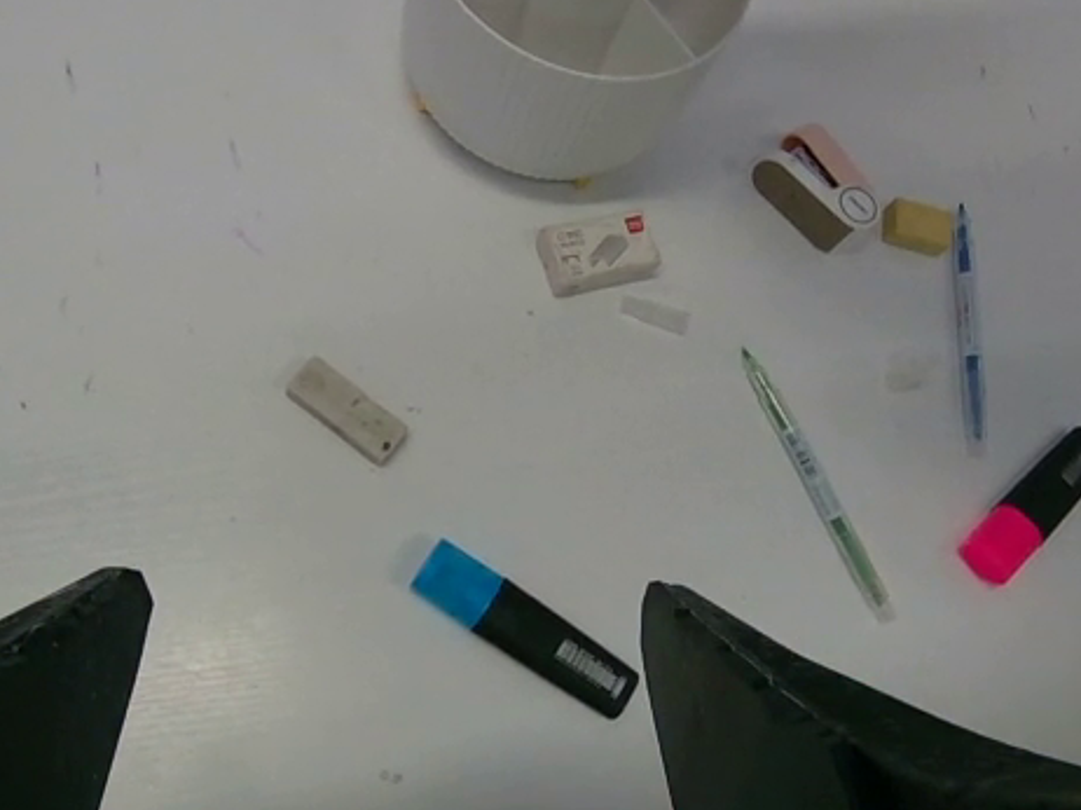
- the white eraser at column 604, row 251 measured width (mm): 30
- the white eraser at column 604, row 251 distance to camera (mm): 440
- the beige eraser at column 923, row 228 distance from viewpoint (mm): 480
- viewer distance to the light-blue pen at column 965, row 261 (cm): 48.9
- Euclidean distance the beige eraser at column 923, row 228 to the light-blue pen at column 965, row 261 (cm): 3.3
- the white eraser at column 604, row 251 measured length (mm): 54
